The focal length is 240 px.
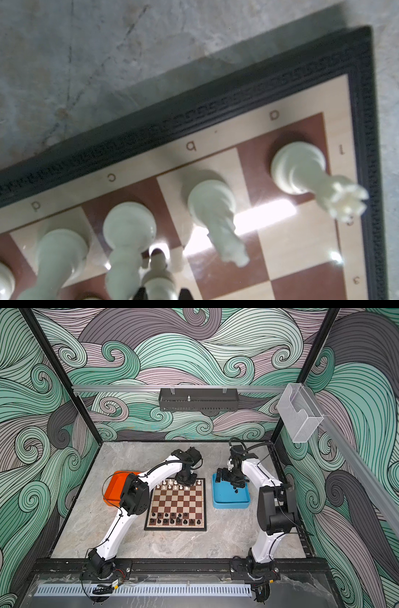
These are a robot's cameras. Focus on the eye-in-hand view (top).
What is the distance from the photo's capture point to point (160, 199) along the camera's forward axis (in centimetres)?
9.3

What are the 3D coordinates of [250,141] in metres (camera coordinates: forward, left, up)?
(0.093, -0.018, 0.003)

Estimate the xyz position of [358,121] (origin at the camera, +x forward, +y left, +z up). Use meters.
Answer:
(0.098, -0.056, 0.009)

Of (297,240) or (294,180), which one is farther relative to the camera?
(297,240)

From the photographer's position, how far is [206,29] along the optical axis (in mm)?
92

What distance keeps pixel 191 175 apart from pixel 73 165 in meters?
0.043

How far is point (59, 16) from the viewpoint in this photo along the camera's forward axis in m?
0.081

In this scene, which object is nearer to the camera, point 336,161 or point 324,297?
point 336,161

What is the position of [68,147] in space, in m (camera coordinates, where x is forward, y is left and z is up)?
(0.085, 0.049, 0.001)

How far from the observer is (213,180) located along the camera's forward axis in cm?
9.3

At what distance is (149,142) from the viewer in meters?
0.087

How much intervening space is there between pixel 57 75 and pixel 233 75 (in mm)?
66

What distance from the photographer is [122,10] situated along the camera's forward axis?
85mm

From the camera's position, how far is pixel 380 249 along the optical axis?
0.389 feet

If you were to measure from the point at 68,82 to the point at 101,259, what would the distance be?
0.221ft

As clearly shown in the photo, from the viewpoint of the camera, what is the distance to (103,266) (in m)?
0.097

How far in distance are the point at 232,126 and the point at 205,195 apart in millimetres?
25

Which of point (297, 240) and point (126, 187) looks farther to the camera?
point (297, 240)

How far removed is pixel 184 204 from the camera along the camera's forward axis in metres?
0.096

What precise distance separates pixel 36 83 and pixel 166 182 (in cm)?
6.0

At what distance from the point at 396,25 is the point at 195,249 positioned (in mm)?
110
